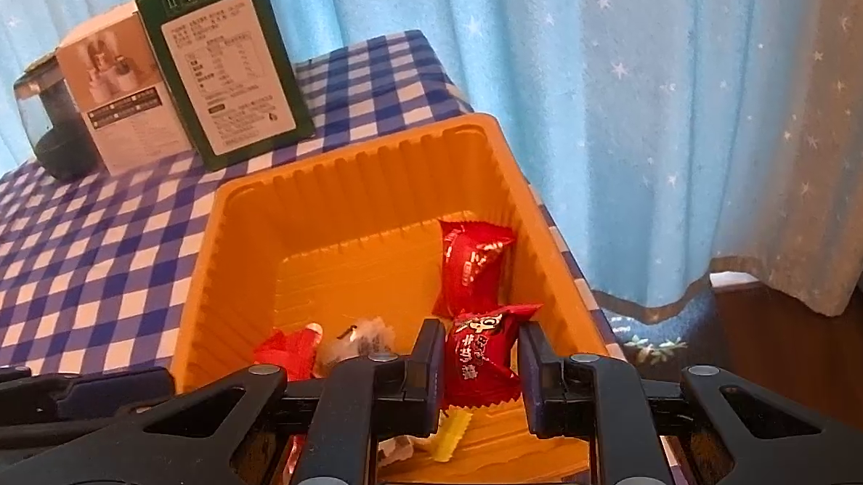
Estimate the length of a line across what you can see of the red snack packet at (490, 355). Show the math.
Real span ≈ 2.4 cm
Edge pixels: (488, 404), (492, 310)
Span in the image = √((492 - 488)² + (404 - 310)²) = 94 px
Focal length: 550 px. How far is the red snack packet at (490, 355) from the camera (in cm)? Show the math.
Distance from the camera = focal length × real span / span in the image = 550 × 2.4 / 94 = 14.0 cm
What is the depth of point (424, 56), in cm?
65.7
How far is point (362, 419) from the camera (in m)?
0.073
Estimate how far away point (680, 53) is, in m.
0.765
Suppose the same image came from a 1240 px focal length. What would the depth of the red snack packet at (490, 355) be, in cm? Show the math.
Distance from the camera = focal length × real span / span in the image = 1240 × 2.4 / 94 = 31.7 cm
